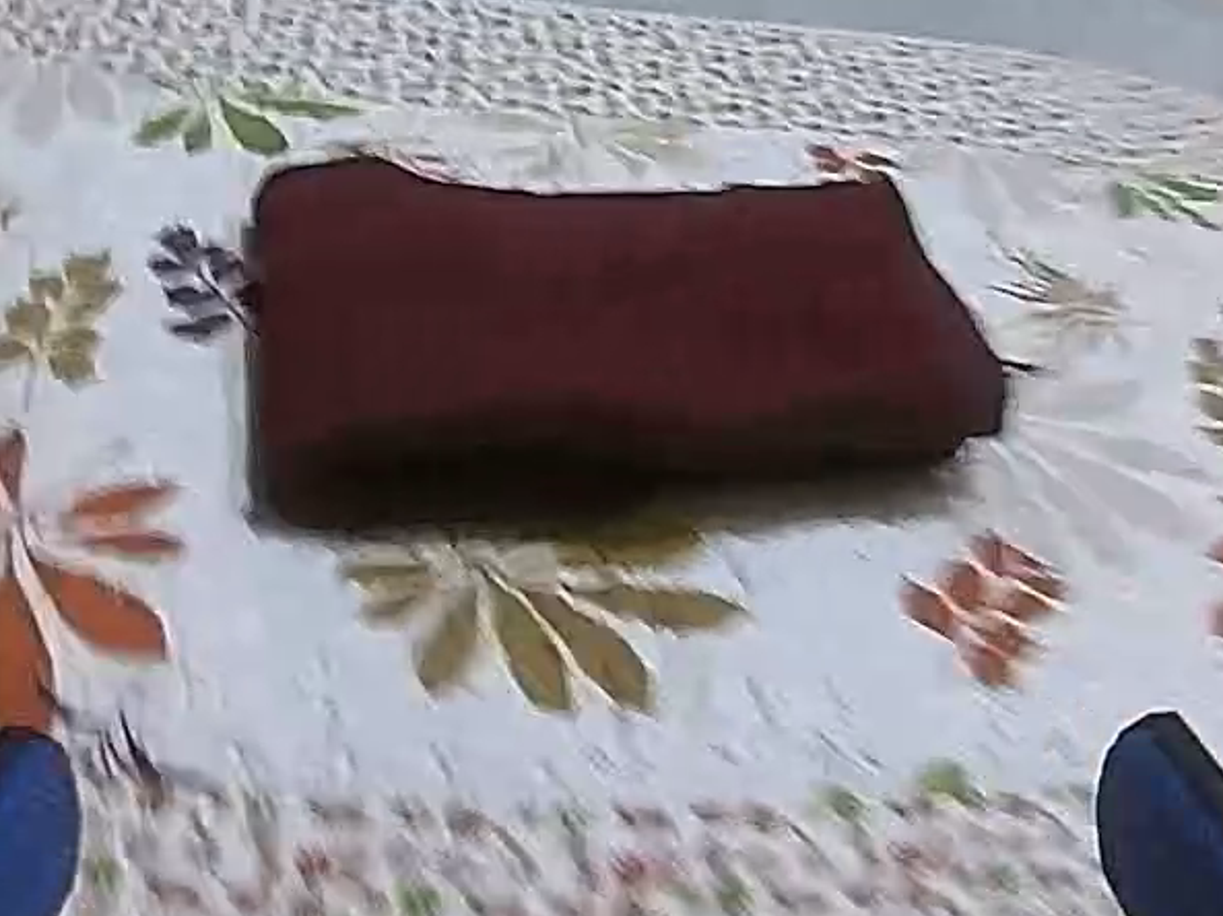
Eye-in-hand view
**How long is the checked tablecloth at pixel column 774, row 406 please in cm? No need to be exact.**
Not found.

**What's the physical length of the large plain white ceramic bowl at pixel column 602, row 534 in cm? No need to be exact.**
Not in the image.

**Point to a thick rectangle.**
column 613, row 349

